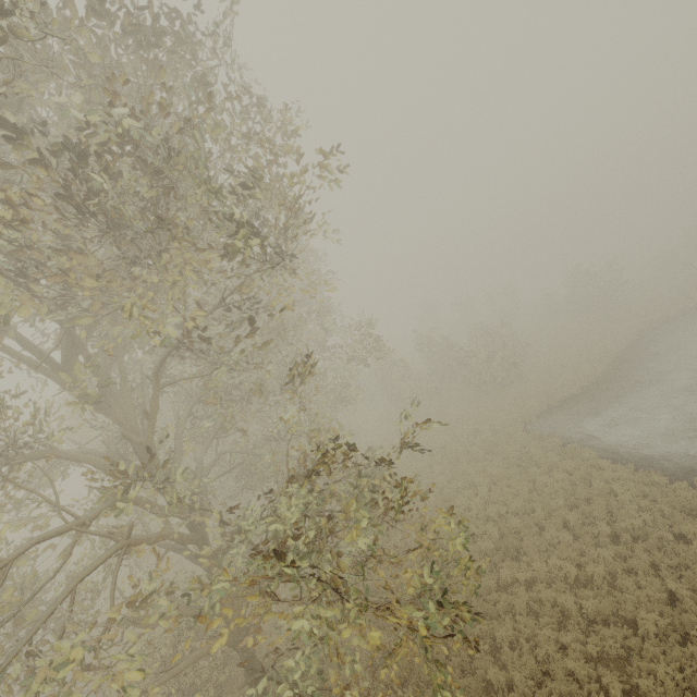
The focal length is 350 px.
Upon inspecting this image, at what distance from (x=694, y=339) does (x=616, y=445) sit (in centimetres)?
1497

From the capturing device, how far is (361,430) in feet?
96.7

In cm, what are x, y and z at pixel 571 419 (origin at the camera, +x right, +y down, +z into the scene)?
(1318, 422, 2062)

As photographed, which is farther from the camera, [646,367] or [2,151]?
[646,367]

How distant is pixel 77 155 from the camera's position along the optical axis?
14.9 ft

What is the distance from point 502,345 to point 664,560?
2182 cm

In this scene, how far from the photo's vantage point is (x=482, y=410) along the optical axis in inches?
984

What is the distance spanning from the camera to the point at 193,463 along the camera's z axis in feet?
59.6

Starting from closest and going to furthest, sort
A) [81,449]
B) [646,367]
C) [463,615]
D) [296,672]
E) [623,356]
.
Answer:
1. [463,615]
2. [296,672]
3. [81,449]
4. [646,367]
5. [623,356]

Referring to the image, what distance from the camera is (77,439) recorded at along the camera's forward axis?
17266 mm

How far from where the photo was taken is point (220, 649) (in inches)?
457

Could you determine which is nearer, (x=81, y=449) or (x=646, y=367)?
(x=81, y=449)

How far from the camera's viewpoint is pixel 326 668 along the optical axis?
1122 centimetres

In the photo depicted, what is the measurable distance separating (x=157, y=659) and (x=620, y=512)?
16.0 m

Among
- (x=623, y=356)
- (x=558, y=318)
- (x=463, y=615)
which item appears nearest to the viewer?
(x=463, y=615)

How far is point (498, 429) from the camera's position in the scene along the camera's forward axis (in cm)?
2197

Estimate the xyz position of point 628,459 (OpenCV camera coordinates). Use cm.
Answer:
(1275, 503, 1584)

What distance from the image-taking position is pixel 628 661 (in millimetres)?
8945

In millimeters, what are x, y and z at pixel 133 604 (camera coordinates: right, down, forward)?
(-3751, 4473, 6078)

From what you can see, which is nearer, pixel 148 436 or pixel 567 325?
pixel 148 436

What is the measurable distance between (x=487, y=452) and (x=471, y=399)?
821 centimetres

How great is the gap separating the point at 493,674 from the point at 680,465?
11741 mm
